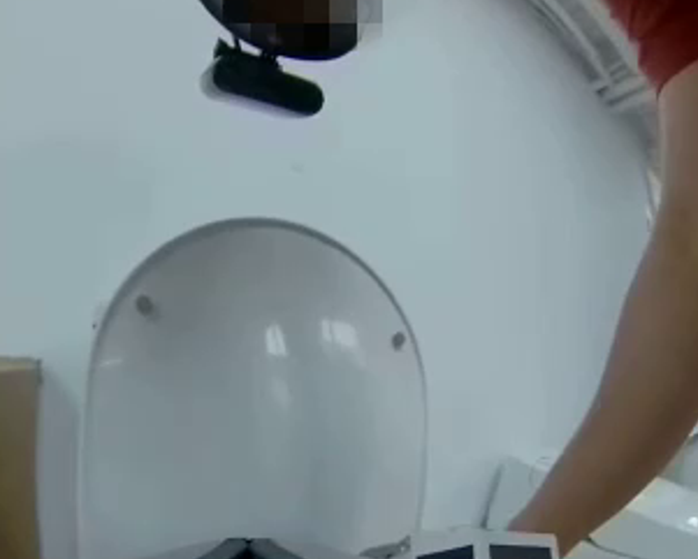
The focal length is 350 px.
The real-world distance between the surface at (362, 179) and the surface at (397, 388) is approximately 0.49 metres.
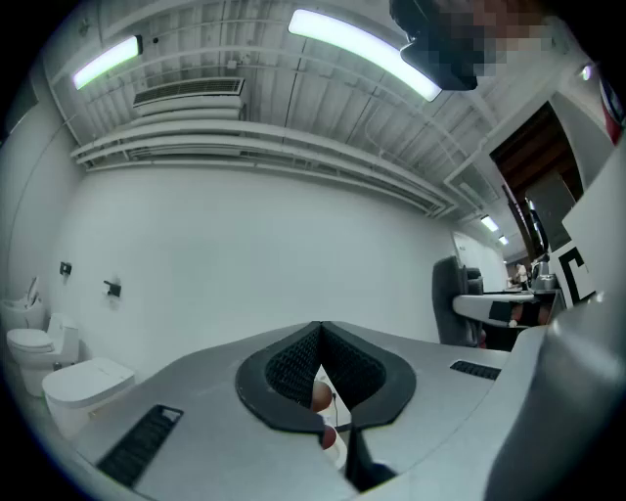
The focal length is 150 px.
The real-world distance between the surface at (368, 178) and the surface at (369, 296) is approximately 1.42 metres.
